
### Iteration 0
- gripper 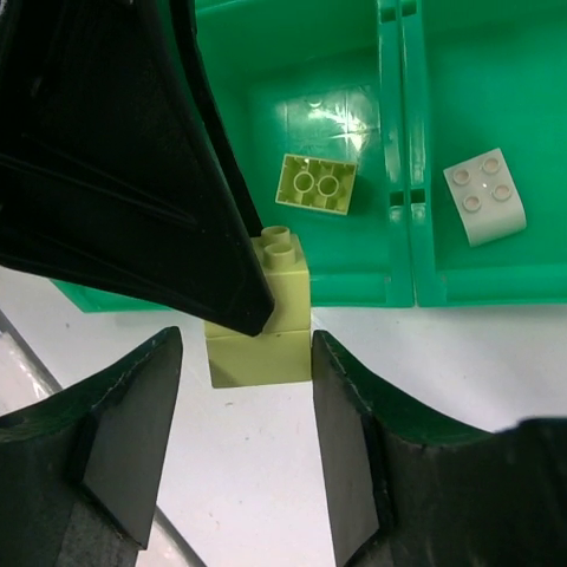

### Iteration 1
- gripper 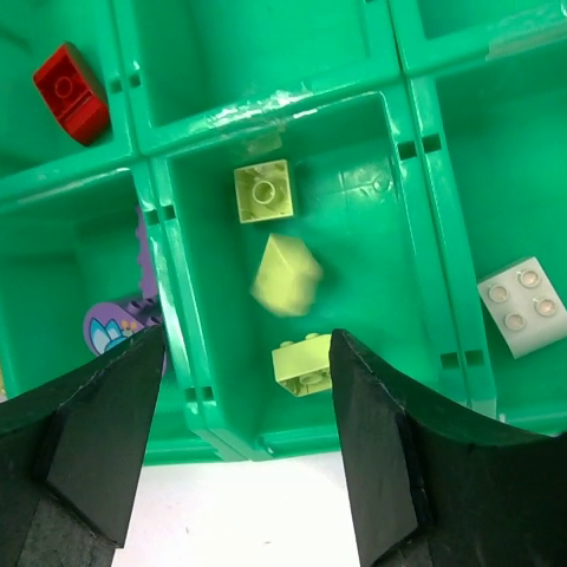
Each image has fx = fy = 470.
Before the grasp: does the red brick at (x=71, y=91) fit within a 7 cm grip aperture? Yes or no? yes
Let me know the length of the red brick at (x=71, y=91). About 5.6 cm, I think.
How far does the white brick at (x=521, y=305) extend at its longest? Somewhere around 4.5 cm.
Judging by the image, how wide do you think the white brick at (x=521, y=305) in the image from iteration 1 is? Around 3.2 cm, I'd say.
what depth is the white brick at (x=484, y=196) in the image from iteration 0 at The white brick at (x=484, y=196) in the image from iteration 0 sits about 25.8 cm away.
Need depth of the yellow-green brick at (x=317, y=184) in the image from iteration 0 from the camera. That's 29.0 cm.
